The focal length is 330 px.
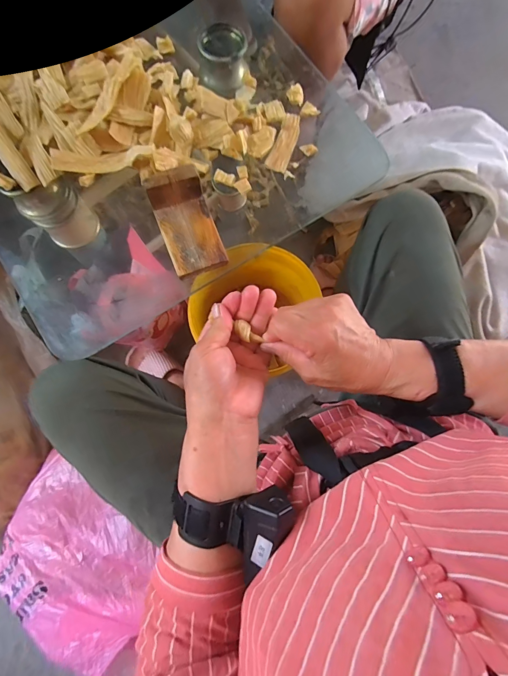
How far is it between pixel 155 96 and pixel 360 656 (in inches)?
21.91

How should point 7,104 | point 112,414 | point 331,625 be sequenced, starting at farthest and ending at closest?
point 7,104 > point 112,414 > point 331,625

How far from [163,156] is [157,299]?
0.987 ft

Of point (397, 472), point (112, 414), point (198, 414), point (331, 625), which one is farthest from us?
point (112, 414)

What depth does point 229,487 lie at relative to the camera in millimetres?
264

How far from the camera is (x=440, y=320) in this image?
0.398 metres

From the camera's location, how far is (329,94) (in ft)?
1.499

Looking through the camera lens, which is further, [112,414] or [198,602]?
[112,414]

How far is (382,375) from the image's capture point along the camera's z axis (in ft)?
0.915

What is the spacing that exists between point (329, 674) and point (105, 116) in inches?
21.32

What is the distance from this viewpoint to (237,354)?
318 millimetres

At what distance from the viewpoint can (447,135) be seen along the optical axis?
2.511ft

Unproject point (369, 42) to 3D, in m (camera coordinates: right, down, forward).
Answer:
(0.267, -0.685, 0.770)

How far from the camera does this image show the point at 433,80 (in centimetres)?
101.5

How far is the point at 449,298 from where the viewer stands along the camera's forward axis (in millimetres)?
402

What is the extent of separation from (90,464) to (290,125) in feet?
1.606

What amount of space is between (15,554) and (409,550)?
29.64 inches

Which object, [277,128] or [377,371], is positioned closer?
[377,371]

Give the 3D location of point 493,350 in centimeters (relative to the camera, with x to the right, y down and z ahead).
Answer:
(20.1, 1.1, 27.9)

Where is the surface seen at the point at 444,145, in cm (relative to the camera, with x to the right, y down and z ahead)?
(41.7, -42.4, 73.0)

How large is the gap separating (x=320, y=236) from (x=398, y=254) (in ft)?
1.688

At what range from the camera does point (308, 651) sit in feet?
0.528

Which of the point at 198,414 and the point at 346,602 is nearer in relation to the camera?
the point at 346,602
